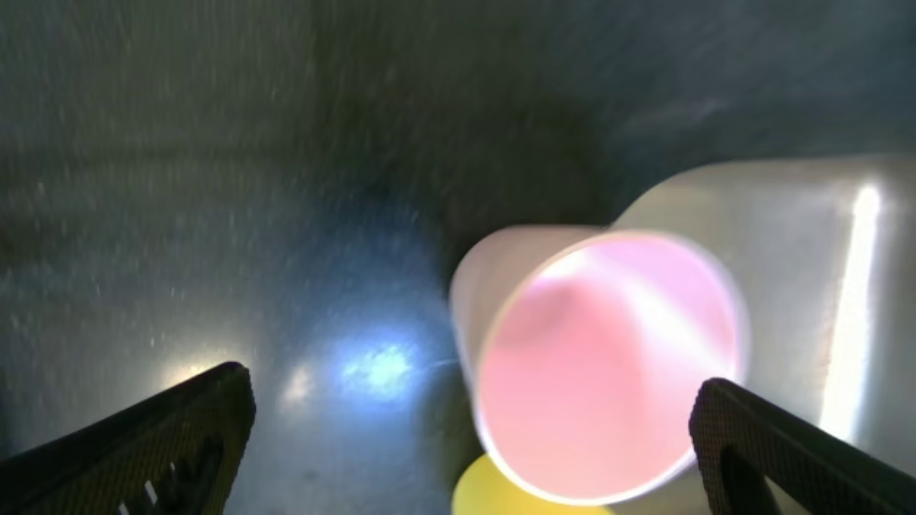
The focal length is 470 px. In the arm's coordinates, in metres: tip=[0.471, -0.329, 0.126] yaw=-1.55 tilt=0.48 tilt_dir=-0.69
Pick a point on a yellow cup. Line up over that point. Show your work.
Yellow cup: pixel (494, 487)
Spot straight below the gripper: (387, 320)
Error right in the image ≈ 0.047 m
Error up in the image ≈ -0.079 m
Image right, in the arm's axes = (cos(yaw), sin(yaw)) = (cos(-1.55), sin(-1.55)) = (0.021, -1.000)
Image up, in the arm's axes = (-sin(yaw), cos(yaw)) = (1.000, 0.021)
Move = error right × image right + error up × image up = 0.047 × (0.021, -1.000) + (-0.079) × (1.000, 0.021) = (-0.078, -0.049) m
Target = tip + move = (0.471, -0.329) + (-0.078, -0.049) = (0.393, -0.378) m
Length of the move = √((-0.078)² + (-0.049)²) = 0.092 m
Lined up before the move (within 0.02 m)? 0.092 ≥ 0.02, so no
